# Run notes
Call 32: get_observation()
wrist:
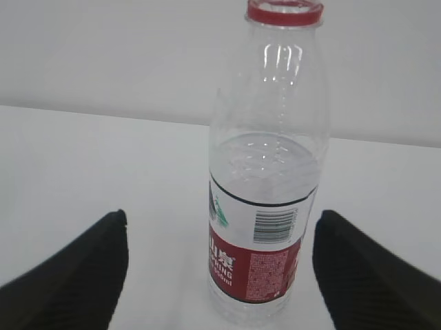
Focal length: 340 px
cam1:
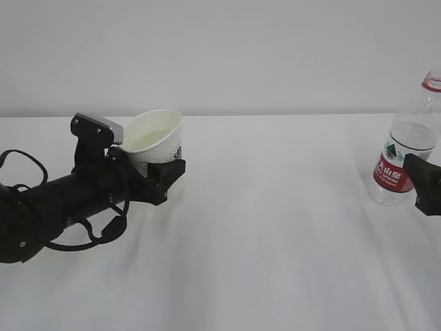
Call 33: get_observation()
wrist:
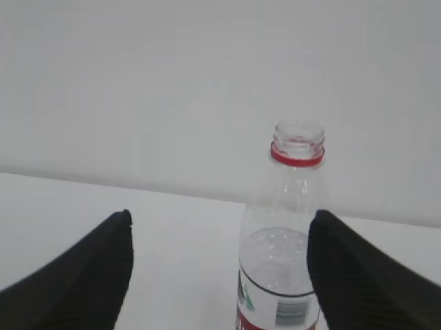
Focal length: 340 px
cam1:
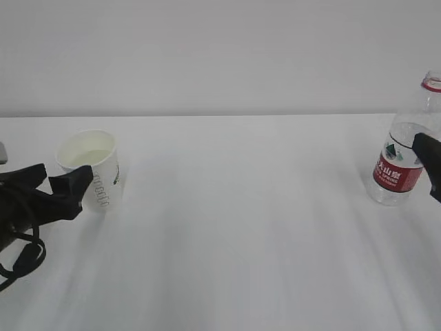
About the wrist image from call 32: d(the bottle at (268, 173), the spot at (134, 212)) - 0.202 meters
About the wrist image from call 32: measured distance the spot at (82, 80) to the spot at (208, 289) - 0.335 meters
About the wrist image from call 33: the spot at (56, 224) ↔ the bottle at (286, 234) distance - 0.367 meters
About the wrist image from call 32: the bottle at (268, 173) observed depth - 0.165 meters
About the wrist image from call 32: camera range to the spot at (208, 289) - 0.256 meters
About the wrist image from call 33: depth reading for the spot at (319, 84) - 0.412 meters
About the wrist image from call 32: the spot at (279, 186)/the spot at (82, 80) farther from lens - the spot at (82, 80)
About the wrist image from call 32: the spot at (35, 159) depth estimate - 0.390 meters
